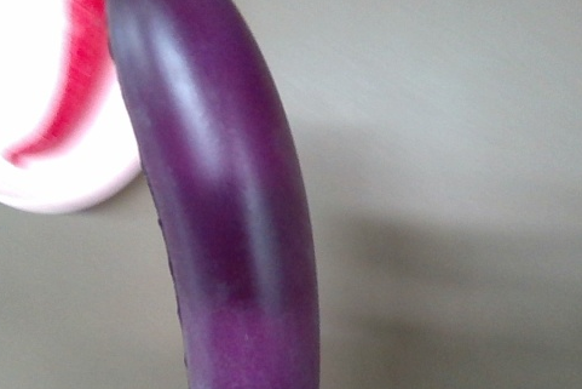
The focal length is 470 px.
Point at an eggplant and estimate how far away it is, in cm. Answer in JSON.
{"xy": [213, 135], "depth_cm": 9.3}
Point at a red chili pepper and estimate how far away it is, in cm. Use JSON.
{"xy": [86, 53], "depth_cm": 28.7}
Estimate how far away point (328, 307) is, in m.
0.301
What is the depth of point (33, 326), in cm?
35.1
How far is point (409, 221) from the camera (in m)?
0.281
